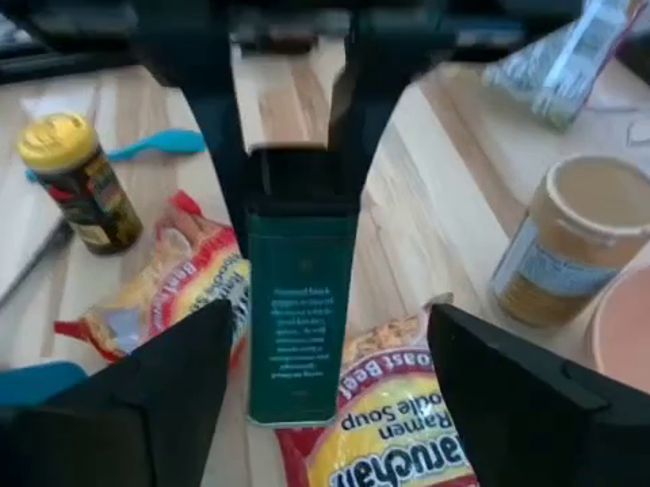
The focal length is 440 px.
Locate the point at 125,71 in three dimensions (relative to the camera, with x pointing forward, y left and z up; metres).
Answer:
(0.522, 0.246, 0.212)

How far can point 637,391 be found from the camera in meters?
0.067

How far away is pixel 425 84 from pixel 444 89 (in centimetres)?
2.2

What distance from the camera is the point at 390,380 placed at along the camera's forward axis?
0.235 meters

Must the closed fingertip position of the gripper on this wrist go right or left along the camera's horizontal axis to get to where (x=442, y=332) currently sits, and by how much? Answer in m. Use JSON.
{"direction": "right", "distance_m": 0.023}

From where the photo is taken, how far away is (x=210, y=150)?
14.1 cm

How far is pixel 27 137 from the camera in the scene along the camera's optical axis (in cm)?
27.4

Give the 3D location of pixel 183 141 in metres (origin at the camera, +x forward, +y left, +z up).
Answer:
(0.424, 0.140, 0.101)

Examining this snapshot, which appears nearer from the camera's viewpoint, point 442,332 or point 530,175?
point 442,332

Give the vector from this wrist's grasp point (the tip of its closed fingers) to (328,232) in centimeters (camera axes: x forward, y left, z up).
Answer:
(0.7, 0.1, 2.2)

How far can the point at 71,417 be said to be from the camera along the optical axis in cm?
3.9

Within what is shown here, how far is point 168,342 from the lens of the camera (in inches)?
3.05

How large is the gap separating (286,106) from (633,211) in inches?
13.22

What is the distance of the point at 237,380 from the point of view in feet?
0.945

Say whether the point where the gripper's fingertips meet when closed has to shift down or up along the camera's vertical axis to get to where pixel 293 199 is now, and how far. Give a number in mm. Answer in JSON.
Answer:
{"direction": "up", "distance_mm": 30}

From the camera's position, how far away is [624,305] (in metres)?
0.259

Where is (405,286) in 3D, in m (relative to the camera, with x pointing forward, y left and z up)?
(0.334, -0.059, -0.032)

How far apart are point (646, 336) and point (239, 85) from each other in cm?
43.5

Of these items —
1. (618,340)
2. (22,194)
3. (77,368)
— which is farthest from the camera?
(22,194)

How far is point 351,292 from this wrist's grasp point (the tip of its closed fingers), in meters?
0.222

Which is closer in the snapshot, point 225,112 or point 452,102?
point 225,112

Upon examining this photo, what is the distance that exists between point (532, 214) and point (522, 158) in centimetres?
18.4

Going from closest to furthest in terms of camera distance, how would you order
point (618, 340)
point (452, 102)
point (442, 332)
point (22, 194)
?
point (442, 332) < point (618, 340) < point (22, 194) < point (452, 102)

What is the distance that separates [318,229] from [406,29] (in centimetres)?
6.7

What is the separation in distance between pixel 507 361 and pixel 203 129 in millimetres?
109

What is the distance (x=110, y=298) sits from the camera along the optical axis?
276mm

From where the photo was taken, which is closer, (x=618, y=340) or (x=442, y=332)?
(x=442, y=332)
